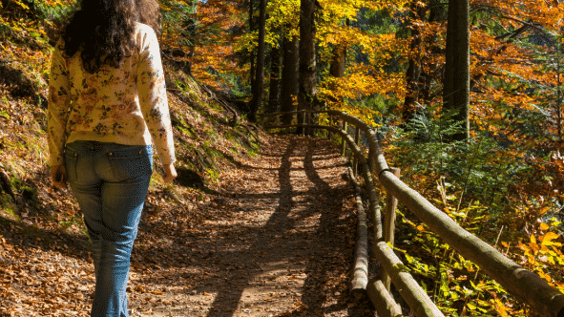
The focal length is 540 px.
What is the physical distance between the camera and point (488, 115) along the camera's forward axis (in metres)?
10.8

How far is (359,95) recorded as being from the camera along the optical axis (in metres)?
24.8

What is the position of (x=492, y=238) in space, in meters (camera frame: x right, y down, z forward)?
(2.13, 0.80, 5.70)

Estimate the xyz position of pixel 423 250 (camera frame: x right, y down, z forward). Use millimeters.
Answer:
(1519, 992, 6022)

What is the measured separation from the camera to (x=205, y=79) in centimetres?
2110

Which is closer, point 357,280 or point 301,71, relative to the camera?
point 357,280

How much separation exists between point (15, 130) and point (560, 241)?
235 inches

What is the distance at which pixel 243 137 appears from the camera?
1416cm

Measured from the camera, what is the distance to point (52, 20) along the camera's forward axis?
7.86 m

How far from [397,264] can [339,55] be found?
1908 cm

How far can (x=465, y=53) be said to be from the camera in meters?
9.32

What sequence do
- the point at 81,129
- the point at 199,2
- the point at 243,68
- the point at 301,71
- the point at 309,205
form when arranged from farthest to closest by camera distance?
the point at 243,68
the point at 301,71
the point at 199,2
the point at 309,205
the point at 81,129

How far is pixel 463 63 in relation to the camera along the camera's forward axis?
928 cm

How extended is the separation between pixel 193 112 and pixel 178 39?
2319mm

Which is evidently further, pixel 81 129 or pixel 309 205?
pixel 309 205

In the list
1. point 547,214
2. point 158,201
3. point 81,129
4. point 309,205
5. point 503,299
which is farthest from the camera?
point 309,205

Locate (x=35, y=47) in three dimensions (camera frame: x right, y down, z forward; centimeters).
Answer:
(-348, -157, 728)

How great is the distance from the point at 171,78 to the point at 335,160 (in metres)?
4.43

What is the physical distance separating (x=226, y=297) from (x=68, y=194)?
7.70 ft

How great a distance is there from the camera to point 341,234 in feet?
23.2

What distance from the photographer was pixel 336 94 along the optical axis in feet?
72.1

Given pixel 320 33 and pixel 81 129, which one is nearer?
pixel 81 129

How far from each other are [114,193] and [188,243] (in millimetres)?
3818
